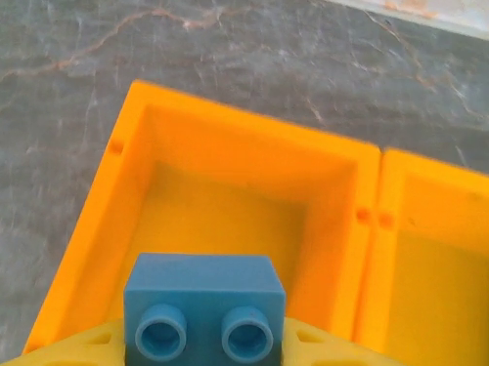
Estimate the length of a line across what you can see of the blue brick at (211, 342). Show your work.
True size ≈ 2.9 cm
Opposite edges: (125, 342), (282, 342)
Apparent size = 282 − 125 = 157 px
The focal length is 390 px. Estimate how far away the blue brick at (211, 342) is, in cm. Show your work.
Distance = focal length × true size / apparent size = 390 × 2.9 / 157 = 7.2 cm
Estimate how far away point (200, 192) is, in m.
0.239
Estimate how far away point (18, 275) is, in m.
0.227
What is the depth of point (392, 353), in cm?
21.8
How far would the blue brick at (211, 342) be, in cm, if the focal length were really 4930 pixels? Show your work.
Distance = focal length × true size / apparent size = 4930 × 2.9 / 157 = 91.1 cm
